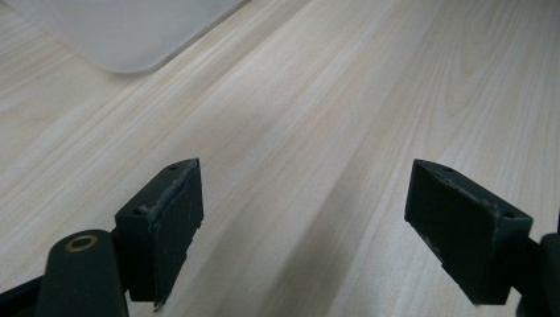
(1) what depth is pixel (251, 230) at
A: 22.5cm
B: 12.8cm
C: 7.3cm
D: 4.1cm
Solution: B
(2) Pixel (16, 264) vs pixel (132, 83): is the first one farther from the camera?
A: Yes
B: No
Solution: B
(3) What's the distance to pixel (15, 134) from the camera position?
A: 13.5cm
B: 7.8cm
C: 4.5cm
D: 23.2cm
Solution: A
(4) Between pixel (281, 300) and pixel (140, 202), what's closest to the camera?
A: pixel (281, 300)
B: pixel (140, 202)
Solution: B
